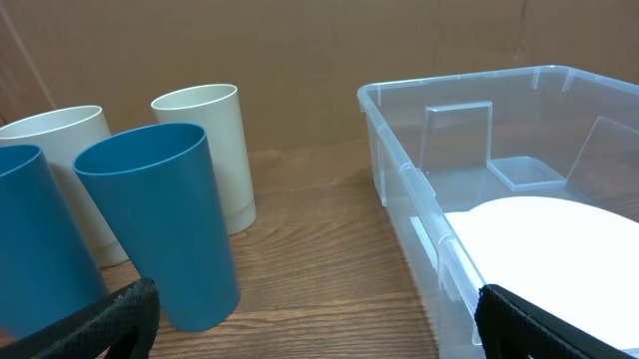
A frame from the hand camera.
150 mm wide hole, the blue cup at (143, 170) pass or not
Yes.
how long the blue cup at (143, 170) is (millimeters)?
177
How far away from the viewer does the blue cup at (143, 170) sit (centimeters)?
19.9
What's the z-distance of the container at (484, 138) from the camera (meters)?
0.454
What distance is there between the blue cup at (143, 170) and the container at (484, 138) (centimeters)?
42.8
